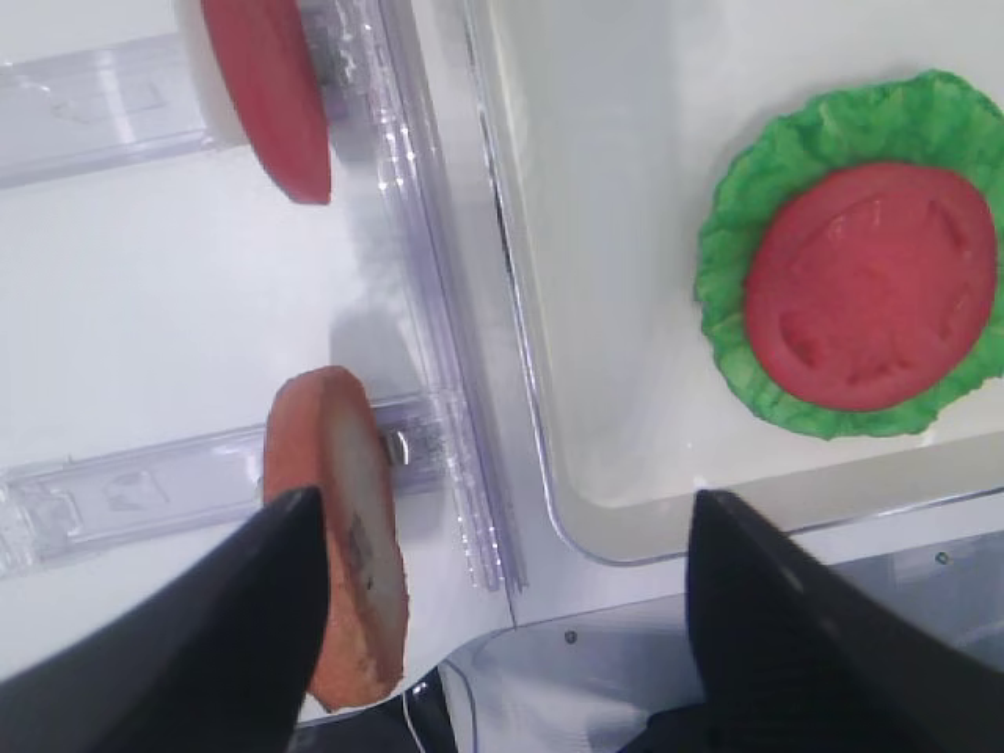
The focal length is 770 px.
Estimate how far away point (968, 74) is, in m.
0.253
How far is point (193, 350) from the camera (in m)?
0.262
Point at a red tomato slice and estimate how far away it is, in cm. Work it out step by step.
Location: (873, 275)
Edges: (871, 165), (871, 410)
Size in the image = 410 - 165 = 245 px
True size ≈ 7.9 cm
Depth = focal length · true size / size in the image = 770 · 7.9 / 245 = 24.8 cm
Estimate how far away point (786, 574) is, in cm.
9.0
